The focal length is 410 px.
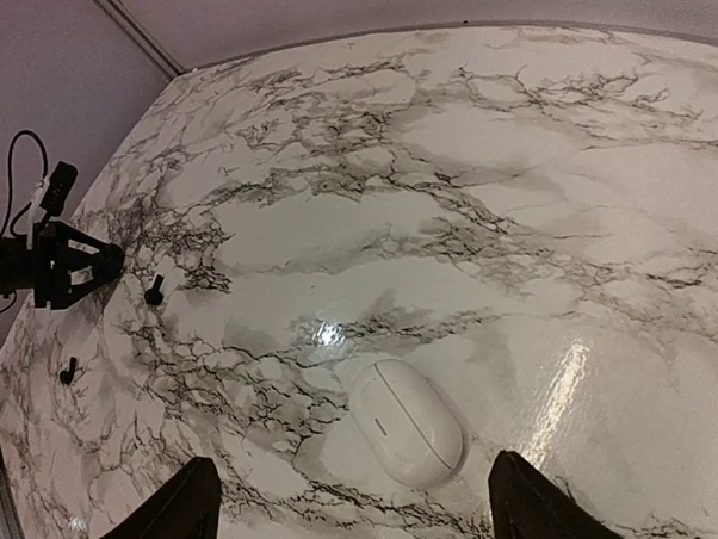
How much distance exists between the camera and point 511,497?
0.083 metres

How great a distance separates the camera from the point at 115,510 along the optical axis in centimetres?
25.0

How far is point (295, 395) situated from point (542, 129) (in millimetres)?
232

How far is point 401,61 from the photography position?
35.9cm

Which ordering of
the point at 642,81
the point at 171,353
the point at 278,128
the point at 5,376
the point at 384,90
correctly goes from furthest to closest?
the point at 5,376 > the point at 278,128 > the point at 384,90 > the point at 171,353 > the point at 642,81

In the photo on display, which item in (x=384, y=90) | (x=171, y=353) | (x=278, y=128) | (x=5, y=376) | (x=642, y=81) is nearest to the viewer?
(x=642, y=81)

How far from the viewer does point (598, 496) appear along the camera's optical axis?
0.451 feet

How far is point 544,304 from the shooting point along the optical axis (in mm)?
193

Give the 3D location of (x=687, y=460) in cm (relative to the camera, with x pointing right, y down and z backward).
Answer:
(14.2, 8.2, -12.4)

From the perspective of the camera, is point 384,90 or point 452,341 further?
point 384,90

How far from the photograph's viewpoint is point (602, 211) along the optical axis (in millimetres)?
200

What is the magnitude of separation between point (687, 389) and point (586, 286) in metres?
0.073

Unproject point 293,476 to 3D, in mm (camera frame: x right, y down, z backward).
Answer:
(-36, 115, -207)

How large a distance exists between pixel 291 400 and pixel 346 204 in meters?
0.141

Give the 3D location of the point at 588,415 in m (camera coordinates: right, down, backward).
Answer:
(0.104, 0.065, -0.157)

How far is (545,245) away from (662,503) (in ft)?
0.474

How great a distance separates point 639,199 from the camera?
19.1 cm

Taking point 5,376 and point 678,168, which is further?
point 5,376

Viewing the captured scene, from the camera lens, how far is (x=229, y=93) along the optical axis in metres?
0.509

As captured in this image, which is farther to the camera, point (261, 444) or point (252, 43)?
point (252, 43)

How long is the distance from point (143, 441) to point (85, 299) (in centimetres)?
25.2

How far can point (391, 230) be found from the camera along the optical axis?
0.262 meters

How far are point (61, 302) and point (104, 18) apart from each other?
2.093 feet
